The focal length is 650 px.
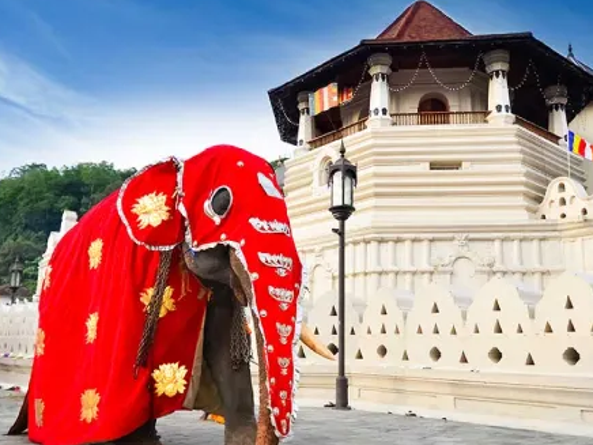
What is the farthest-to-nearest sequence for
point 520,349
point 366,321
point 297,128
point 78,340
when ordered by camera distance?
1. point 297,128
2. point 366,321
3. point 520,349
4. point 78,340

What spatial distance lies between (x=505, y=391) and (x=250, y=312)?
12.4 ft

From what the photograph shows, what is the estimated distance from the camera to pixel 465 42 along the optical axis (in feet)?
69.7

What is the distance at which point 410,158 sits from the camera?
69.2 feet

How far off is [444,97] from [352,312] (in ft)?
55.8

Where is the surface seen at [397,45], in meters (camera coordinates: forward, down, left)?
(21.62, -5.89, -3.37)

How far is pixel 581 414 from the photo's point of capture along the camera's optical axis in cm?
612

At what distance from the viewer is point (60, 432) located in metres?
4.92

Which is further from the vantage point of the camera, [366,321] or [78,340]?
[366,321]

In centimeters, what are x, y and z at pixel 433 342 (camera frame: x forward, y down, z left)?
(762, 140, -160)

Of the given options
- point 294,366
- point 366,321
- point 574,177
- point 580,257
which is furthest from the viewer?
point 574,177

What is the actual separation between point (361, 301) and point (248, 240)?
5557 millimetres

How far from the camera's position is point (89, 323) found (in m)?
5.15

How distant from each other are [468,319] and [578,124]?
74.8 feet

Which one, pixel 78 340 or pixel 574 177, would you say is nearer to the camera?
pixel 78 340

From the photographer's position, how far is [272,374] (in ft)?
12.7

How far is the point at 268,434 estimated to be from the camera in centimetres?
405

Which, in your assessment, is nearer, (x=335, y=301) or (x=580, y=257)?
(x=335, y=301)

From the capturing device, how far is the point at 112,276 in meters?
5.02

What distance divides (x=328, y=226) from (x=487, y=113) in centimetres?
668

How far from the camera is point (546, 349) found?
6.51 m

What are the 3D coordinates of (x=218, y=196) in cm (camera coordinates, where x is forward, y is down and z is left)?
(436, -17, 53)

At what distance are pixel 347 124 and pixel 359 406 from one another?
1853 cm
